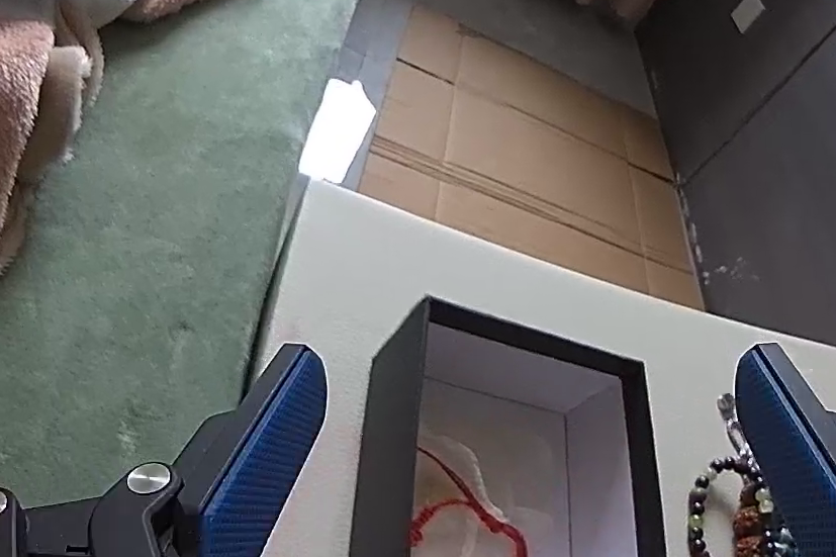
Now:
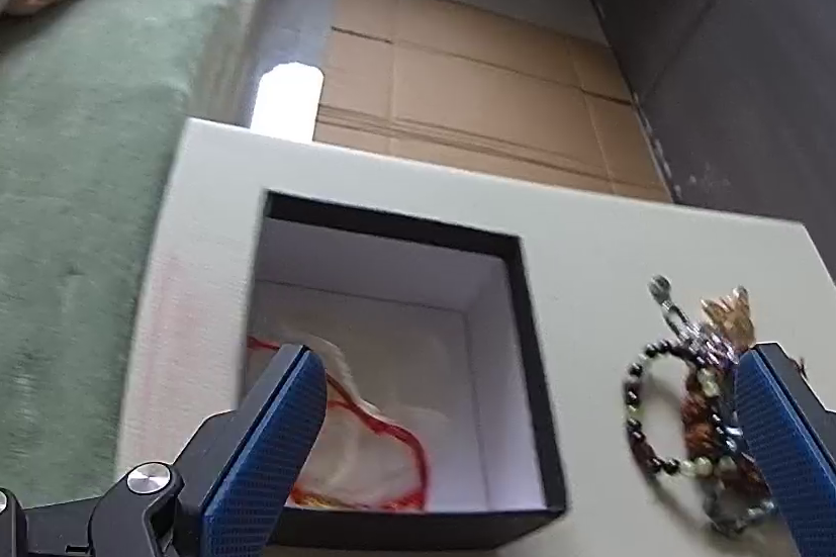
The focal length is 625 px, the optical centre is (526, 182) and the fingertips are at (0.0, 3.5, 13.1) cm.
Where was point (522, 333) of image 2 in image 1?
[634, 452]
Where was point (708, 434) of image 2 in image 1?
[757, 546]
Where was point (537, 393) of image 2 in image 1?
[647, 511]
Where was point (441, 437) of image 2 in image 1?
[541, 536]
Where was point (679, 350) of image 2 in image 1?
[740, 466]
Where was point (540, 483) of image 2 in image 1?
out of view
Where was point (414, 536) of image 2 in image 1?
out of view
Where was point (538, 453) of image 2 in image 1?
out of view
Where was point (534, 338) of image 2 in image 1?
[651, 460]
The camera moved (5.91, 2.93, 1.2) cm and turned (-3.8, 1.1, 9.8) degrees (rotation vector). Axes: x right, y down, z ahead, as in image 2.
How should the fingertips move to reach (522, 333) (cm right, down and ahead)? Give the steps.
Same point in image 1: (634, 452)
Lens distortion: too large to triangulate
Depth by eye ≈ 23.0 cm
Right of the camera ≈ -0.2 cm
Down from the camera ≈ 5.7 cm
Offset = (right, down, depth) - fingertips = (-0.2, 5.7, 23.0) - (0.0, 3.5, 13.1) = (-0.2, 2.2, 9.9) cm
Is that point where the fingertips would close? no
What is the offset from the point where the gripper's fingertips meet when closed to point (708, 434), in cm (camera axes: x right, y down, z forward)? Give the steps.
Same point in image 1: (757, 546)
Lens distortion: too large to triangulate
Depth by eye ≈ 27.7 cm
Right of the camera ≈ 8.8 cm
Down from the camera ≈ 12.2 cm
Offset = (right, down, depth) - fingertips = (8.8, 12.2, 27.7) - (0.0, 3.5, 13.1) = (8.8, 8.7, 14.6) cm
Is that point where the fingertips would close? no
